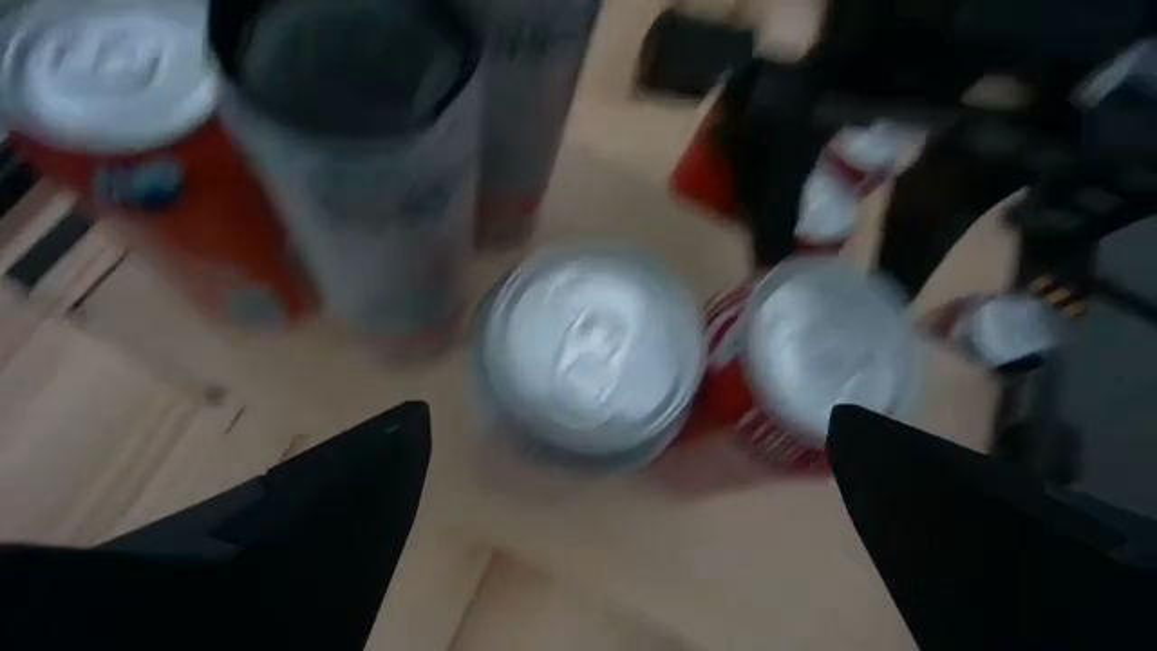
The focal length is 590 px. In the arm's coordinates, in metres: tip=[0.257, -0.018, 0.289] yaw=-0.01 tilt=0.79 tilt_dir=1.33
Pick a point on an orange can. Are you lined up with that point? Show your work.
Orange can: at (105, 73)
Going straight down, the gripper lands at: (583, 473)
Gap right in the image ≈ -0.125 m
Gap up in the image ≈ 0.089 m
Image right, in the arm's axes = (cos(yaw), sin(yaw)) = (cos(-0.01), sin(-0.01)) = (1.000, -0.010)
Image up, in the arm's axes = (-sin(yaw), cos(yaw)) = (0.010, 1.000)
Move = gap right · image right + gap up · image up = -0.125 · (1.000, -0.010) + 0.089 · (0.010, 1.000) = (-0.124, 0.090) m
Goal = tip + move = (0.257, -0.018) + (-0.124, 0.090) = (0.133, 0.072) m
Distance to move = √((-0.124)² + 0.090²) = 0.153 m
Lined up (within 0.02 m)? 0.153 ≥ 0.02, so no
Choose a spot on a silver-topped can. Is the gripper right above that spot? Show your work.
Silver-topped can: at (588, 317)
Going straight down, the gripper lands at: (583, 473)
Gap right in the image ≈ -0.002 m
Gap up in the image ≈ 0.036 m
Image right, in the arm's axes = (cos(yaw), sin(yaw)) = (cos(-0.01), sin(-0.01)) = (1.000, -0.010)
Image up, in the arm's axes = (-sin(yaw), cos(yaw)) = (0.010, 1.000)
Move = gap right · image right + gap up · image up = -0.002 · (1.000, -0.010) + 0.036 · (0.010, 1.000) = (-0.002, 0.036) m
Goal = tip + move = (0.257, -0.018) + (-0.002, 0.036) = (0.255, 0.018) m
Distance to move = √((-0.002)² + 0.036²) = 0.036 m
Lined up (within 0.02 m)? 0.036 ≥ 0.02, so no
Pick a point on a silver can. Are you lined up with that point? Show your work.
Silver can: at (351, 111)
Going straight down, the gripper lands at: (583, 473)
Gap right in the image ≈ -0.060 m
Gap up in the image ≈ 0.061 m
Image right, in the arm's axes = (cos(yaw), sin(yaw)) = (cos(-0.01), sin(-0.01)) = (1.000, -0.010)
Image up, in the arm's axes = (-sin(yaw), cos(yaw)) = (0.010, 1.000)
Move = gap right · image right + gap up · image up = -0.060 · (1.000, -0.010) + 0.061 · (0.010, 1.000) = (-0.059, 0.062) m
Goal = tip + move = (0.257, -0.018) + (-0.059, 0.062) = (0.198, 0.044) m
Distance to move = √((-0.059)² + 0.062²) = 0.086 m
Lined up (within 0.02 m)? 0.086 ≥ 0.02, so no
